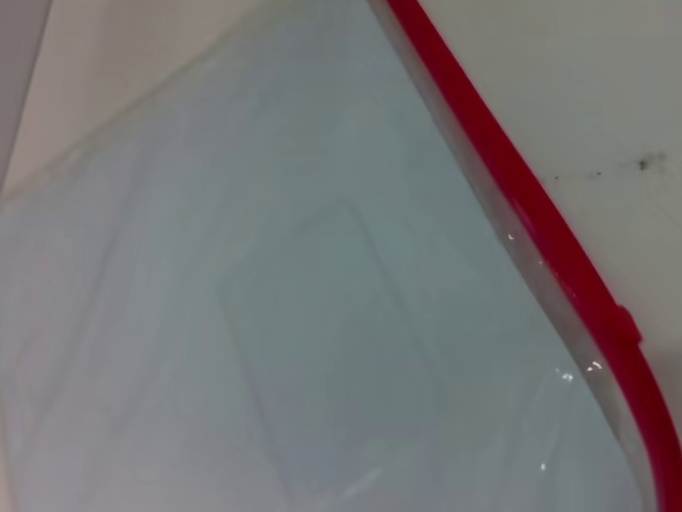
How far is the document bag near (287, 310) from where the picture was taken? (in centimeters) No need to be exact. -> 28 centimeters.
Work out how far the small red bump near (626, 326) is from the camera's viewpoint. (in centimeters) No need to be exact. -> 22 centimeters.
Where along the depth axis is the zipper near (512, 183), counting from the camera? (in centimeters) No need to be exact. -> 26 centimeters.
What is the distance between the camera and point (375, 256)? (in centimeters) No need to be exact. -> 27 centimeters.
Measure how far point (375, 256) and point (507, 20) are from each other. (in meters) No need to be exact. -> 0.10 meters.
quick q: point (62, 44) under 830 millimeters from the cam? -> Yep.
